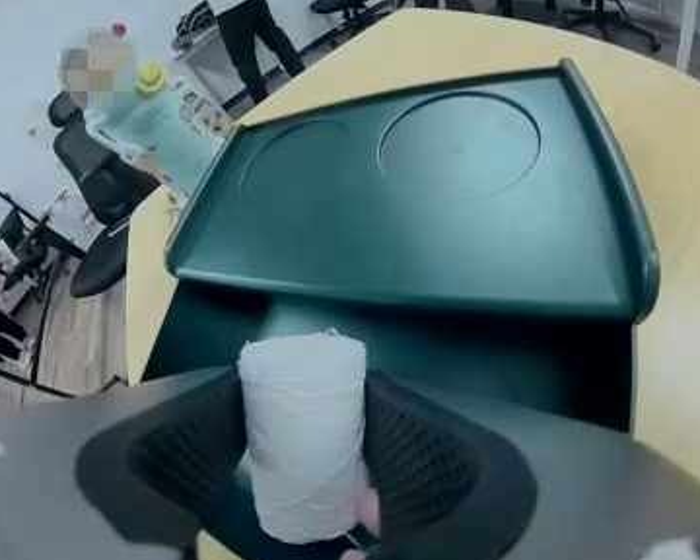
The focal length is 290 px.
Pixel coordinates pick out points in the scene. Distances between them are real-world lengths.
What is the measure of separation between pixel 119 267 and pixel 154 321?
2.737ft

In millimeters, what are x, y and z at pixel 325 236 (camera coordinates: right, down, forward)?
(-11, -20, 136)

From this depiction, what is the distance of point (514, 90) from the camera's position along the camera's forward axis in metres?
0.127

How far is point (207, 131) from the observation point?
0.218 metres

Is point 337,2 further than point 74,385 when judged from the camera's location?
Yes

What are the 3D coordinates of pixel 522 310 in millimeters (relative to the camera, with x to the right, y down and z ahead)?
(60, 12, 98)

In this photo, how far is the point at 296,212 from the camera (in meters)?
0.147

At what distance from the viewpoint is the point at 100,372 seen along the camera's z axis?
1.246 m

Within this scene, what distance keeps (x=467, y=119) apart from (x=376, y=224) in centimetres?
7.5

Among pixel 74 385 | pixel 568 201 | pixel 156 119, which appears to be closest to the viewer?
pixel 568 201

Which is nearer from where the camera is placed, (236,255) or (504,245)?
(504,245)

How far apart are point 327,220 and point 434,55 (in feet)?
0.914

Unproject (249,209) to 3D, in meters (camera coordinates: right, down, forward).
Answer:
(-0.059, -0.041, 0.161)

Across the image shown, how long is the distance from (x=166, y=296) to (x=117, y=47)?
224mm

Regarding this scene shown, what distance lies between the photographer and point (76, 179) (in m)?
0.974

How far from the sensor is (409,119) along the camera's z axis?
5.75 inches

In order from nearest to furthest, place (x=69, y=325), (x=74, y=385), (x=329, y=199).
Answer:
(x=329, y=199) < (x=74, y=385) < (x=69, y=325)

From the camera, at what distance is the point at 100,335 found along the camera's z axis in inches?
54.07

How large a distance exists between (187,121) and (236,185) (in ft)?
0.302

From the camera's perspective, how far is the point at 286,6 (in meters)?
1.719

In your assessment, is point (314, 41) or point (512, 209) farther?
point (314, 41)

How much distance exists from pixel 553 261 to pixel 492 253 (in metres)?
0.022

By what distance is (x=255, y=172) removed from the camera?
0.173 m
